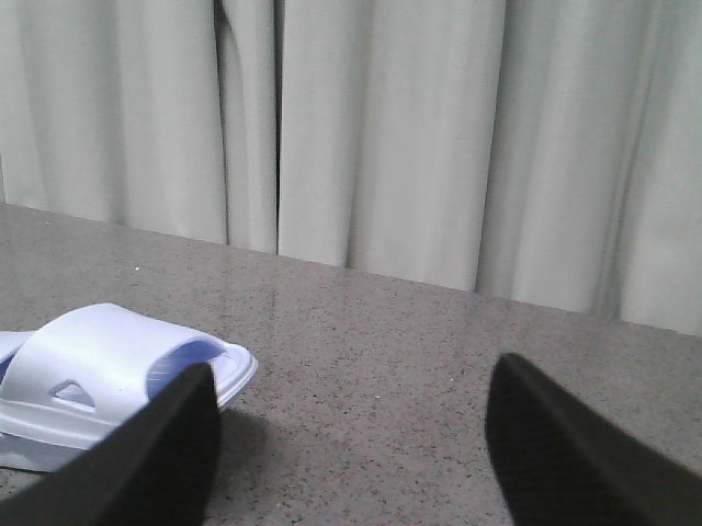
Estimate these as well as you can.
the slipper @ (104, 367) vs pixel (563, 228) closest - the slipper @ (104, 367)
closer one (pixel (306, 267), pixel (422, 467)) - pixel (422, 467)
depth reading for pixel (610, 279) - 645 mm
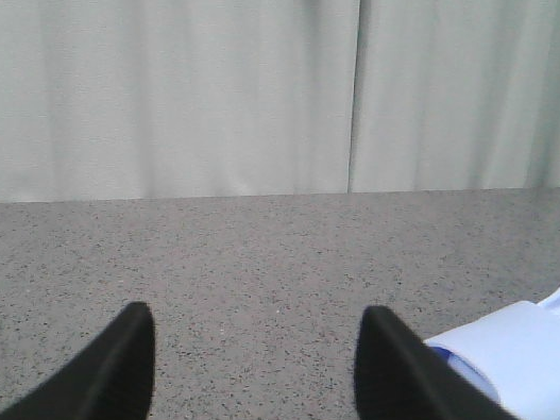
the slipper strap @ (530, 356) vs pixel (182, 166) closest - the slipper strap @ (530, 356)
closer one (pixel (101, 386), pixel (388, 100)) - pixel (101, 386)
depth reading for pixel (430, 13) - 618 mm
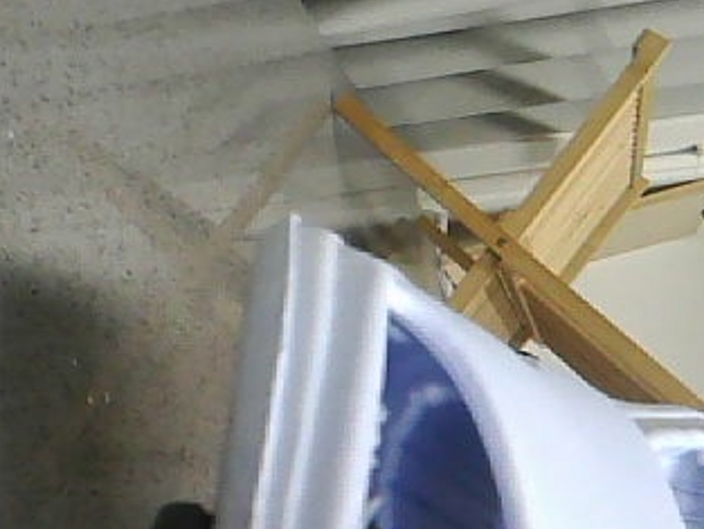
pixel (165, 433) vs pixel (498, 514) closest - pixel (498, 514)
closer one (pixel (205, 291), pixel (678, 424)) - pixel (678, 424)
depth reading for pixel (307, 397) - 106 mm
